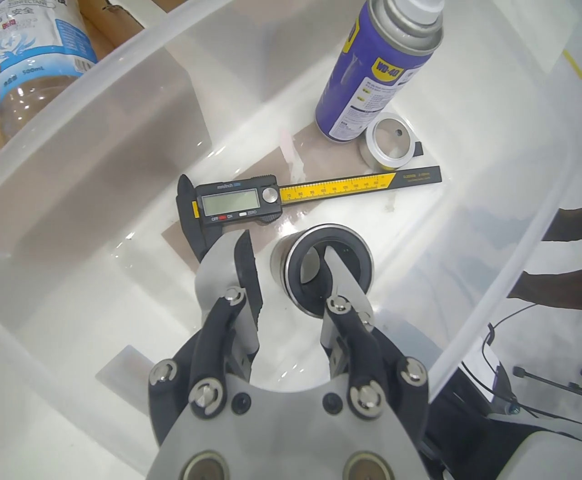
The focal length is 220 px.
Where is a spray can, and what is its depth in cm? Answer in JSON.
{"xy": [393, 37], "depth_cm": 9.6}
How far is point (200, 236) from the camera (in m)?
0.16
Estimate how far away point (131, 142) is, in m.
0.10
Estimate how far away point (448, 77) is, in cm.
21.3
